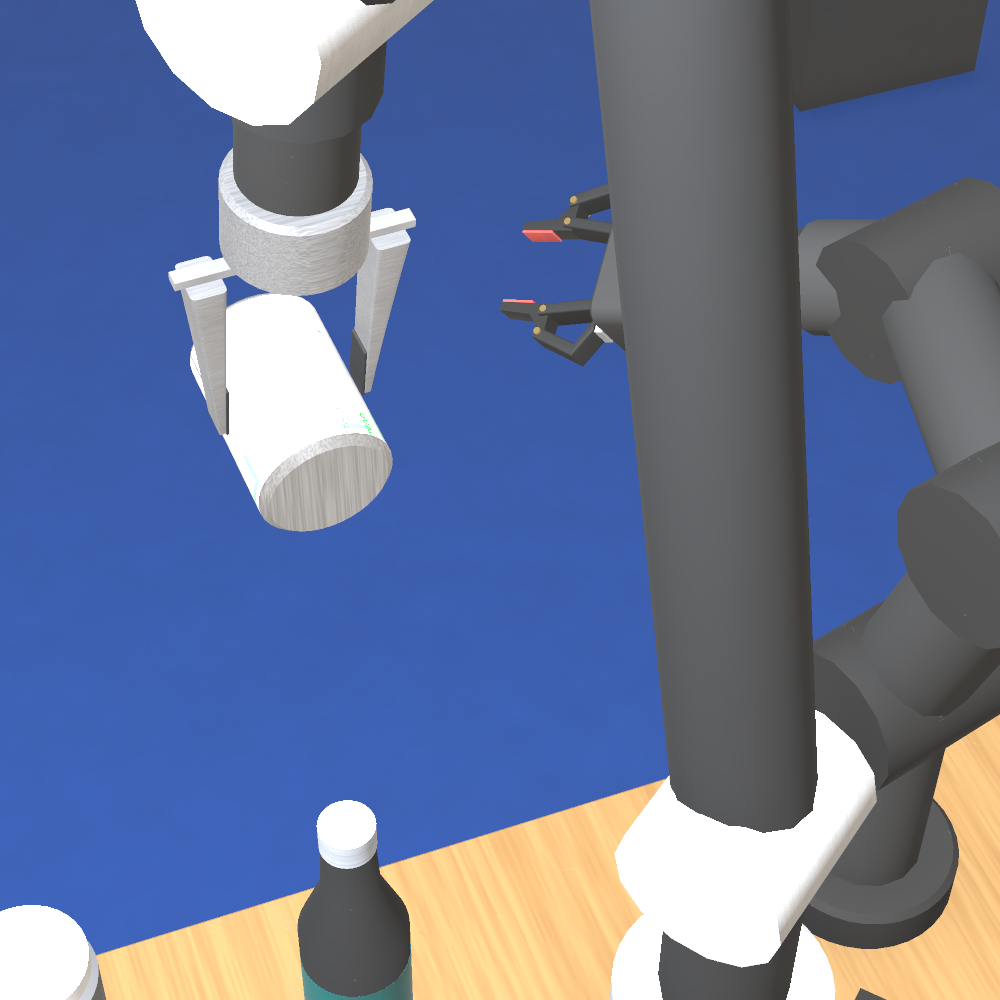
As far as I can tell, the can at (297, 416) is 1.16 metres from the camera.
As far as I can tell, point (706, 593) is 1.04 metres from the camera.
As far as I can tell, the bottle at (353, 916) is 1.19 metres from the camera.
As far as I can tell, point (870, 885) is 1.37 metres from the camera.
As far as I can tell, point (217, 441) is 2.68 metres from the camera.
As far as I can tell, point (199, 181) is 3.00 metres from the camera.
The actual distance between the bottle at (353, 916) and the can at (297, 416) is close to 0.26 metres.
For point (452, 599) versus point (624, 999), the deeper object is point (452, 599).
